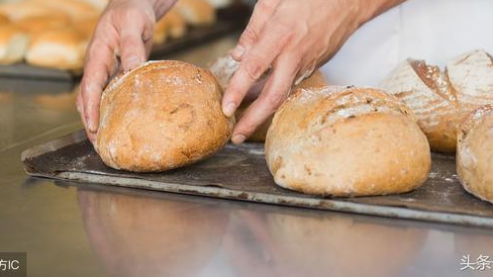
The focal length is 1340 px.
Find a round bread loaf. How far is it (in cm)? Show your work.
Position in the image: (345, 143)
Edges: (266, 138), (429, 151)
Size in pixels = sqrt((429 - 266)^2 + (151 - 138)^2) = 164 px
Real size ≈ 17.0 cm
Distance from the camera = focal length * real size / size in pixels = 1340 * 17.0 / 164 = 138.9 cm
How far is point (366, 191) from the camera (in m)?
1.376
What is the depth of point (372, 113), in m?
1.408
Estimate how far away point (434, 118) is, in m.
1.557
